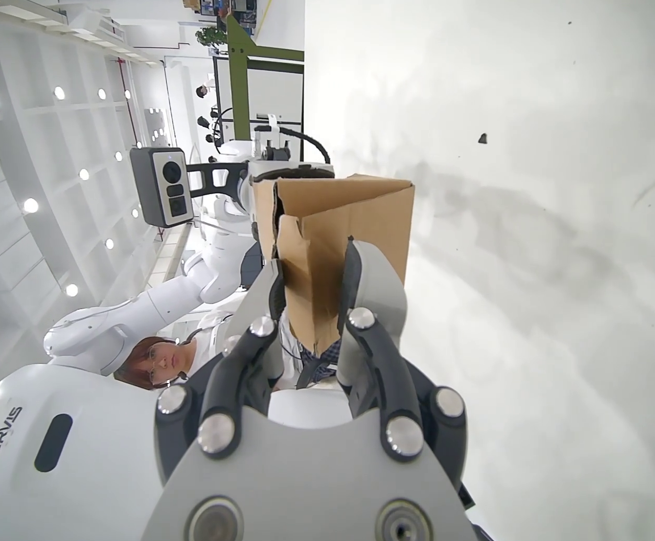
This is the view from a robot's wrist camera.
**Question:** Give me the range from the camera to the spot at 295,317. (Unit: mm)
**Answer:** 139

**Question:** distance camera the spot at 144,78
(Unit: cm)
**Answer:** 481.9

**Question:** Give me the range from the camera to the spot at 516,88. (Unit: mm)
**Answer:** 145

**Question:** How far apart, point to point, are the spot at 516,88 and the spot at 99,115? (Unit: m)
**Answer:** 6.643

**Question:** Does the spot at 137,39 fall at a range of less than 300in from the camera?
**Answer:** Yes

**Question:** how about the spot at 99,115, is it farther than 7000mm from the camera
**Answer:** No

